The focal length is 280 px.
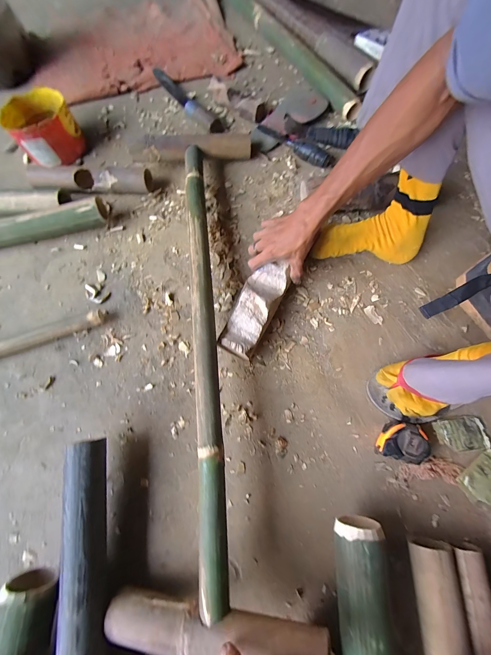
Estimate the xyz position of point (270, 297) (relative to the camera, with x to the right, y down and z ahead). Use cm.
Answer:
(4.4, -5.2, 48.7)

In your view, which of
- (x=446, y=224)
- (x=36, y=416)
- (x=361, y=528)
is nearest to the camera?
(x=361, y=528)

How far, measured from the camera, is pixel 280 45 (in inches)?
28.99

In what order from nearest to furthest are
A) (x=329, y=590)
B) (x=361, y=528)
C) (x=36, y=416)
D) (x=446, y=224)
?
(x=361, y=528), (x=329, y=590), (x=36, y=416), (x=446, y=224)

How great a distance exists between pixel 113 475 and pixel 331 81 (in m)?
0.966

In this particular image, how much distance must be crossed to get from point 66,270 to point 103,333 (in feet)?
0.567

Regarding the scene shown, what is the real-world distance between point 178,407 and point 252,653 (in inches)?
12.10

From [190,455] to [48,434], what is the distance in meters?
0.249

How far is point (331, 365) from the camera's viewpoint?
507mm

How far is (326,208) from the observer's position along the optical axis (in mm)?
399

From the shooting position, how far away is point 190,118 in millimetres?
681

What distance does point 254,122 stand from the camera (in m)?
0.676

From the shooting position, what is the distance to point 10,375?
504 mm

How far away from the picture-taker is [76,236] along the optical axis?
1.977 feet

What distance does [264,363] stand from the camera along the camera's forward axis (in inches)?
20.13

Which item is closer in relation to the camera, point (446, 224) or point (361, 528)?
point (361, 528)

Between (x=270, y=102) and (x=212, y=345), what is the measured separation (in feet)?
2.155

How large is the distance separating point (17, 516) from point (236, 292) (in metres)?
0.516

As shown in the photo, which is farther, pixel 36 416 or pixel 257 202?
pixel 257 202

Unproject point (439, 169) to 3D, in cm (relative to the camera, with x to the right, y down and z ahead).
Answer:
(29.1, -23.8, 42.1)

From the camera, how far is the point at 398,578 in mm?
404

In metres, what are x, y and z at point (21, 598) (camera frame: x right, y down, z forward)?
(-0.268, 0.323, 0.327)

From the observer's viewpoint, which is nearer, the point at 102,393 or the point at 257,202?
the point at 102,393
